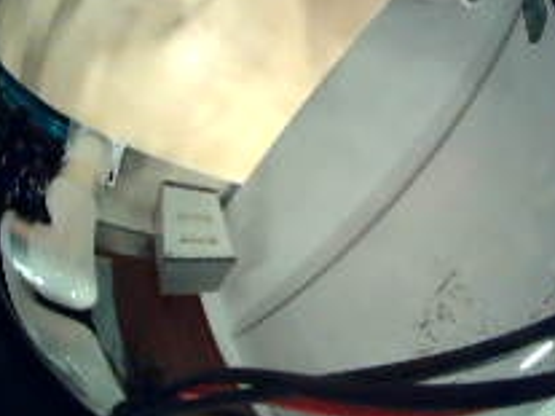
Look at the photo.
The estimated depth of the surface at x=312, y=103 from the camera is 0.94 m.
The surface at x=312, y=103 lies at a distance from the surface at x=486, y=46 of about 0.89 m.
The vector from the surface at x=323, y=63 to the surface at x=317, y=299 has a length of 0.86 m.
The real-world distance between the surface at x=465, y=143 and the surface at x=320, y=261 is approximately 0.71 m.
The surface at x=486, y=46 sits 0.32 m from the camera.
